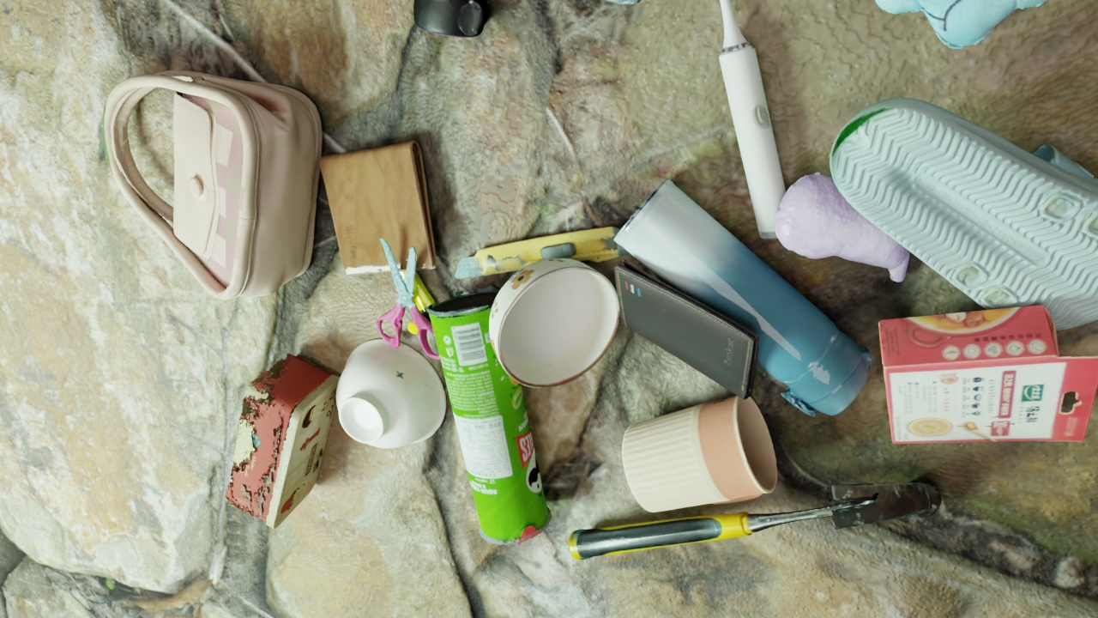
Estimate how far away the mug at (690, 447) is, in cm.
67.3
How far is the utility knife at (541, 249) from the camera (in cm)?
68.8
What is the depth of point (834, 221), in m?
0.55
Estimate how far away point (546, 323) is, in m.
0.63
